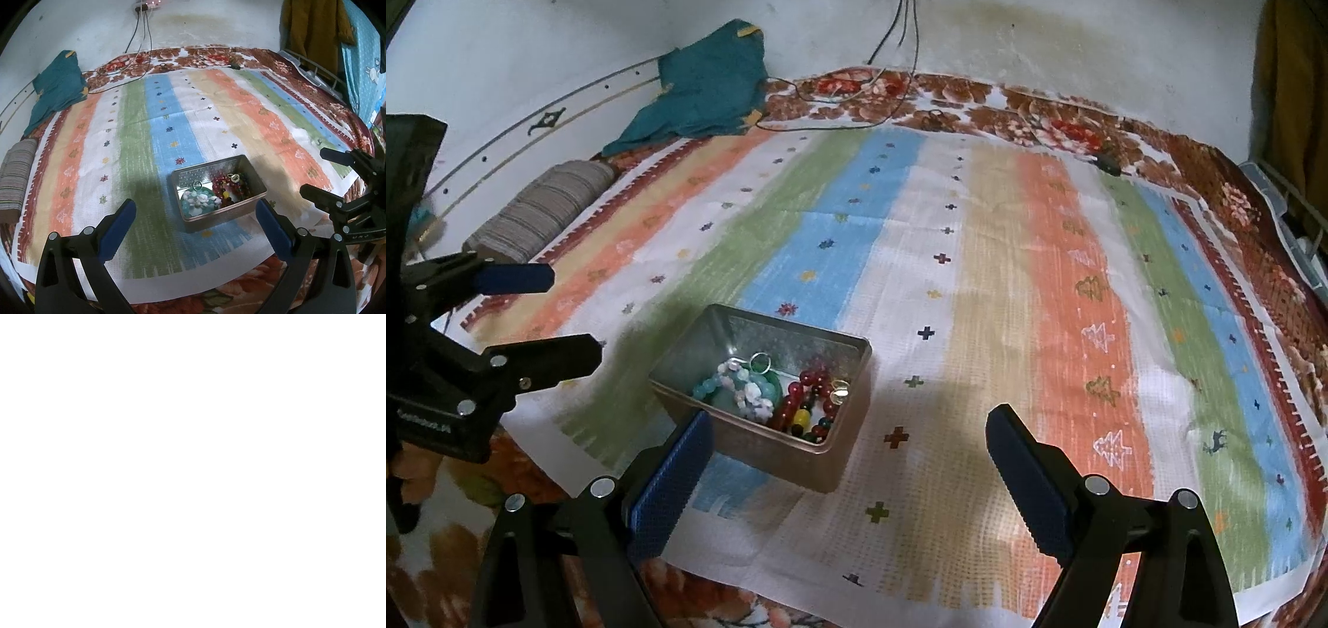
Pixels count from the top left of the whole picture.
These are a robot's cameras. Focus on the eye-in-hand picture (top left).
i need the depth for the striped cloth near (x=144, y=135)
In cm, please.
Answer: I'd say 39.1 cm.
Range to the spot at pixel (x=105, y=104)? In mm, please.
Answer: It's 499 mm away.
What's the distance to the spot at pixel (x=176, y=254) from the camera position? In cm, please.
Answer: 20.4 cm or so.
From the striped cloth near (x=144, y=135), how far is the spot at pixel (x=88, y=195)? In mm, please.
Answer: It comes to 219 mm.
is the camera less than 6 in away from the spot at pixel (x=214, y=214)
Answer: No.
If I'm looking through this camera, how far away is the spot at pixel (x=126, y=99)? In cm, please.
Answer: It's roughly 51.4 cm from the lens.
